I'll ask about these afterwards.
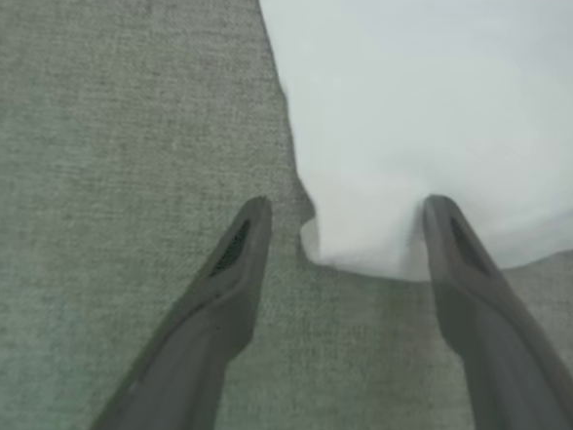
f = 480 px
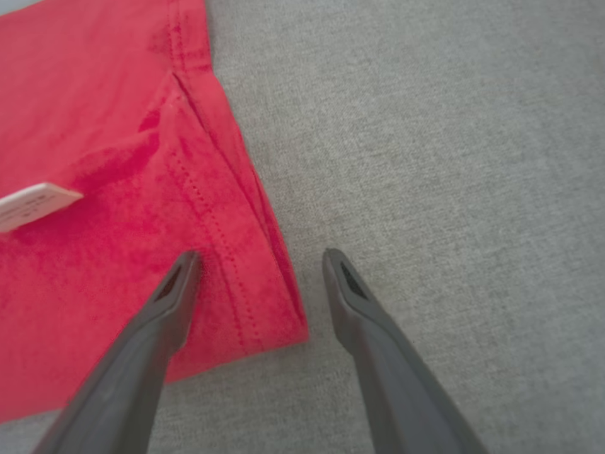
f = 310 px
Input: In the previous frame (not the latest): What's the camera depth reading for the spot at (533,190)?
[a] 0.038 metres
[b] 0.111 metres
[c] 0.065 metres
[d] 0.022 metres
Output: b
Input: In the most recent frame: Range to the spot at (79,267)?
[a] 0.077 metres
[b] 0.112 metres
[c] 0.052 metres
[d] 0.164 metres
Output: b
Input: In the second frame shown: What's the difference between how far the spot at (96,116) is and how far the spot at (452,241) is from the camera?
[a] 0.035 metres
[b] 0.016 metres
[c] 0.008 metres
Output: a
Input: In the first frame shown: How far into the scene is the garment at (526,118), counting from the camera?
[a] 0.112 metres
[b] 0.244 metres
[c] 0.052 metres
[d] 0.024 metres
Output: a
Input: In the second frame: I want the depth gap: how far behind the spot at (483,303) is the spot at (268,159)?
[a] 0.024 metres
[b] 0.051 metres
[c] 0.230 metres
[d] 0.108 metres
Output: a
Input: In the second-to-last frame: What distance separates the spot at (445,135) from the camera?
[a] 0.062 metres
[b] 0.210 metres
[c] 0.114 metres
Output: c
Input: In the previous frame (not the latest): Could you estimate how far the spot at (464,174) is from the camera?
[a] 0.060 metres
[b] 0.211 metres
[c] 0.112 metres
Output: c
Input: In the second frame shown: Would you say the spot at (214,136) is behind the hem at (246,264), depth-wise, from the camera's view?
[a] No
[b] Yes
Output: b
